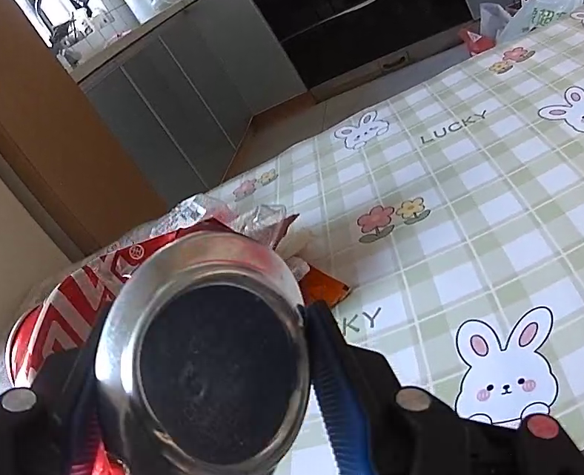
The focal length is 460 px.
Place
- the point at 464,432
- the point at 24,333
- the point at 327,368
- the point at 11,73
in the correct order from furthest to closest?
the point at 11,73
the point at 24,333
the point at 327,368
the point at 464,432

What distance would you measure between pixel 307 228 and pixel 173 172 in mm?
1142

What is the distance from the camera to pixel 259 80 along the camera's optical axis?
2173mm

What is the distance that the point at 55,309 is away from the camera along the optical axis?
0.138 meters

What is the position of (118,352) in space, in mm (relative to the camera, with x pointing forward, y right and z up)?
(89, -36, -25)

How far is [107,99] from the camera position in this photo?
1.319 m

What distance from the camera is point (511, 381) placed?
26.6 centimetres

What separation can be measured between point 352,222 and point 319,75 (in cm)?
181.3

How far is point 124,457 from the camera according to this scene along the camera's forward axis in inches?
3.35

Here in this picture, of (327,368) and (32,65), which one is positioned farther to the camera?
(32,65)

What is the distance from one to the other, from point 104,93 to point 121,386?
1.427 m

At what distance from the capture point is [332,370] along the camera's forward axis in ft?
0.321

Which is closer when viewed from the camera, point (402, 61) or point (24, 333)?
point (24, 333)

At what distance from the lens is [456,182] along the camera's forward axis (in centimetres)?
44.9

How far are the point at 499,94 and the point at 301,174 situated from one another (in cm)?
29.5

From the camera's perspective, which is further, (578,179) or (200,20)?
(200,20)

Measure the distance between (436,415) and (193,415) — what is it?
51 millimetres

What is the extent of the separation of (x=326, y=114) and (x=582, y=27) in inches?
62.50

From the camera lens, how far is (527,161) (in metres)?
0.410

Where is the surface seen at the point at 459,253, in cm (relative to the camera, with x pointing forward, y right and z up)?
(37.5, 14.5, -1.5)

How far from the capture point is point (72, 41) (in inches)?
78.87

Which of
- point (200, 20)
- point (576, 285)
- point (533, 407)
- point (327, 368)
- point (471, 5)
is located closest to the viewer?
point (327, 368)

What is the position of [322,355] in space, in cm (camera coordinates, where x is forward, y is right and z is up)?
(10.5, 0.8, -2.8)
